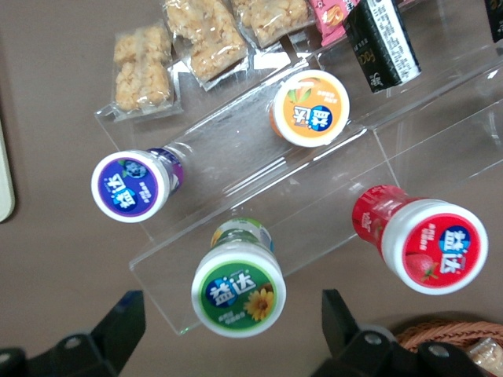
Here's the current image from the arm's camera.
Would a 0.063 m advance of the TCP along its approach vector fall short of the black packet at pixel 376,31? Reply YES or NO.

YES.

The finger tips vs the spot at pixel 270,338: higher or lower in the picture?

Higher.

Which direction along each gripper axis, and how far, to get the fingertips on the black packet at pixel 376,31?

Right 10.4 cm, up 16.5 cm, forward 10.4 cm.

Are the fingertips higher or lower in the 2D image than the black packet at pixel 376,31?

Lower.

